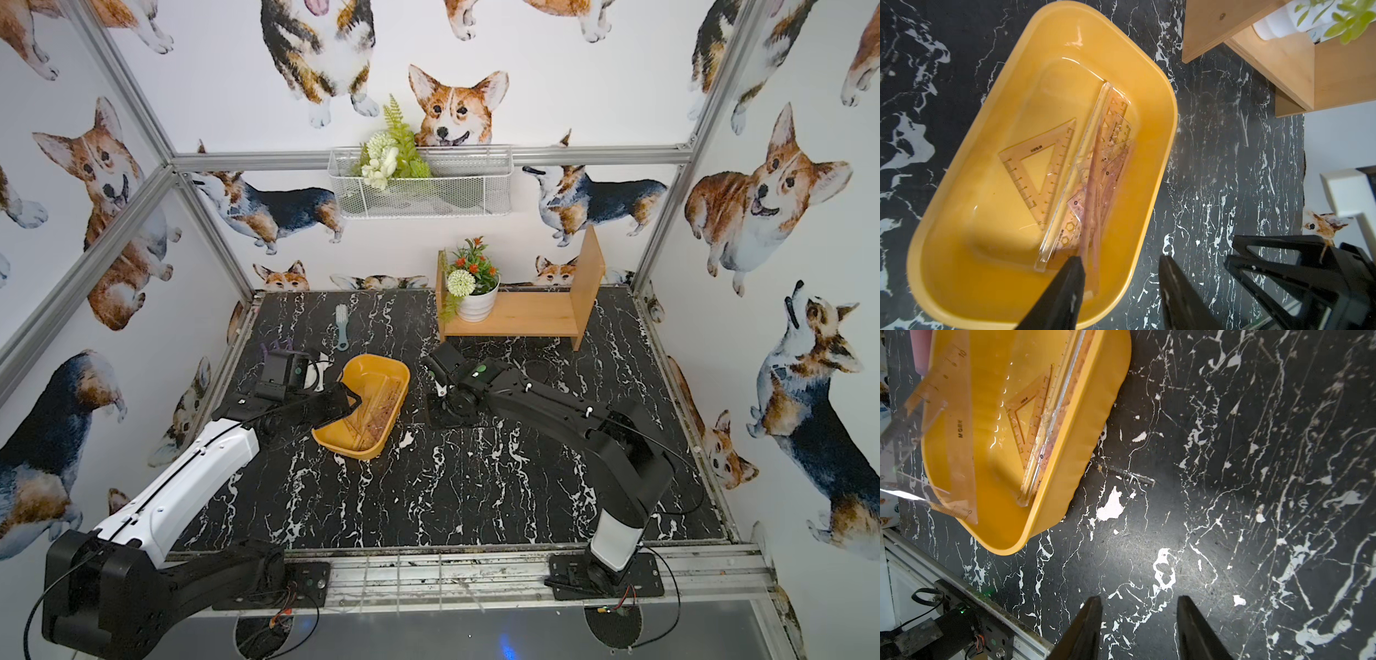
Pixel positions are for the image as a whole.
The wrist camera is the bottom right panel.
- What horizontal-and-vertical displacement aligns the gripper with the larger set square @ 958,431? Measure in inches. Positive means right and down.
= (-7.9, -2.3)
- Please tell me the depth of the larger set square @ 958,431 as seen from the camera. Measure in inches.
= 8.1
